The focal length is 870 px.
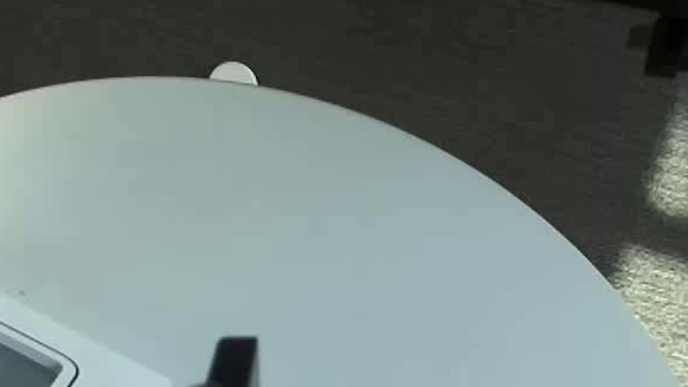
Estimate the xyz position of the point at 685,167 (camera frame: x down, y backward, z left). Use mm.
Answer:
(-36, -1237, -480)

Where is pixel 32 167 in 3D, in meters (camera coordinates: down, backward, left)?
(-0.020, -0.670, 0.241)

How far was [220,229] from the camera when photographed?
0.66 metres

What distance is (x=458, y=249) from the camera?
2.115ft

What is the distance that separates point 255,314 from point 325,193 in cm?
11.0

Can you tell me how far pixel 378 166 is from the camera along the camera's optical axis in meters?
0.64

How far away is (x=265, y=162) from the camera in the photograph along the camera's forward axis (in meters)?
0.65

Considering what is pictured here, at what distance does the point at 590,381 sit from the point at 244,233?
285mm

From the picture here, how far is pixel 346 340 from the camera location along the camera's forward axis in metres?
0.66

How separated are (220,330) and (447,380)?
179mm

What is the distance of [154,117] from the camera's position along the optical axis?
65.6 cm

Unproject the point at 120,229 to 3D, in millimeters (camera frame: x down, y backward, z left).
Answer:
(28, -667, 173)

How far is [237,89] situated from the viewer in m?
0.65

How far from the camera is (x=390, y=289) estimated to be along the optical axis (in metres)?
0.66

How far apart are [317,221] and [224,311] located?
0.336ft

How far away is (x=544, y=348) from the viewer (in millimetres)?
649

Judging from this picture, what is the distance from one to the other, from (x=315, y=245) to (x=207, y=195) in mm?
90

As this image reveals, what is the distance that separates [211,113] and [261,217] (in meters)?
0.09
